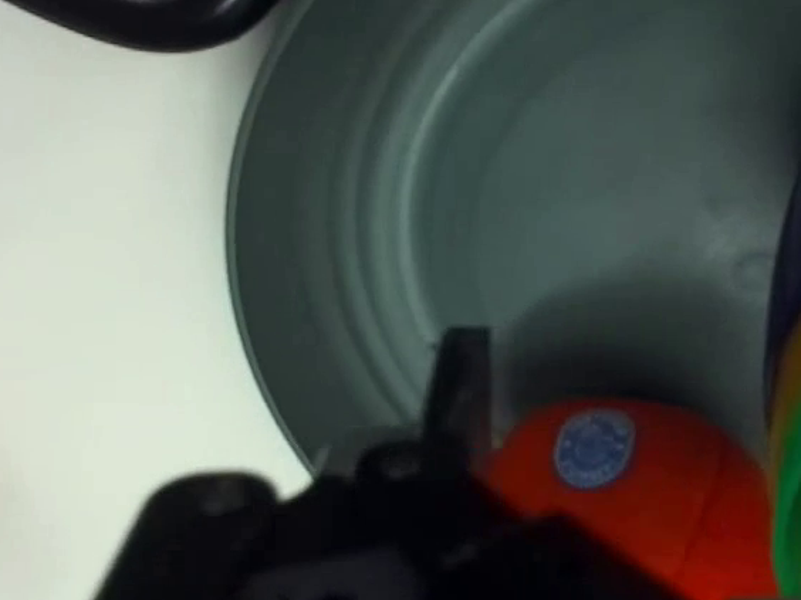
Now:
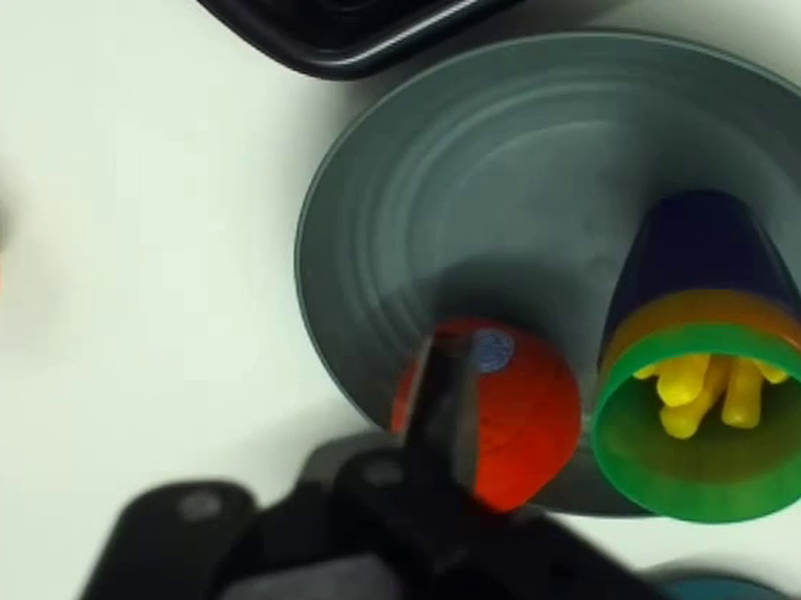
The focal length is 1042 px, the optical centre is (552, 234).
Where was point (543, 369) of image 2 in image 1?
[694, 460]
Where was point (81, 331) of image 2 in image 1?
[67, 539]
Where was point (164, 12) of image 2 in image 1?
out of view
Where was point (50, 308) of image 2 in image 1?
[18, 517]
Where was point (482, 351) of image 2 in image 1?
[583, 449]
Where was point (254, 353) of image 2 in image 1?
hidden
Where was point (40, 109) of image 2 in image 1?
out of view
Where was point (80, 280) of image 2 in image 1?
[38, 469]
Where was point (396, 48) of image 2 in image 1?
out of view
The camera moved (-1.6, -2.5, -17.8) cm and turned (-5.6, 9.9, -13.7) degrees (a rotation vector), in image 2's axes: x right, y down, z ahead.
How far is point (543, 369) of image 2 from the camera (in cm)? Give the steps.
Same point in image 1: (694, 460)
Lens distortion: small
Corrected for the turn = (694, 460) rotated by (5.6, -9.9, 13.7) degrees = (470, 360)
Shift in x = 470 − 543 = -73 px
Pixels from centre = 470 − 552 = -82 px
Depth = (focal length × move right − pixels from centre × move ahead) ÷ shift = (1042 × (-1.6) − (-82) × (-17.8)) ÷ (-73) = (-1667.2 − 1459.6) ÷ (-73) = -3126.8 ÷ (-73) = 42.8 cm
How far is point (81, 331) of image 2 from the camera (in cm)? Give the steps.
Same point in image 1: (67, 539)
Lens distortion: small
Corrected for the turn = (67, 539) rotated by (5.6, -9.9, 13.7) degrees = (-214, 303)
Shift in x = -214 − 81 = -295 px
Pixels from centre = -214 − 552 = -766 px
Depth = (focal length × move right − pixels from centre × move ahead) ÷ shift = (1042 × (-1.6) − (-766) × (-17.8)) ÷ (-295) = (-1667.2 − 13634.8) ÷ (-295) = -15302 ÷ (-295) = 51.9 cm
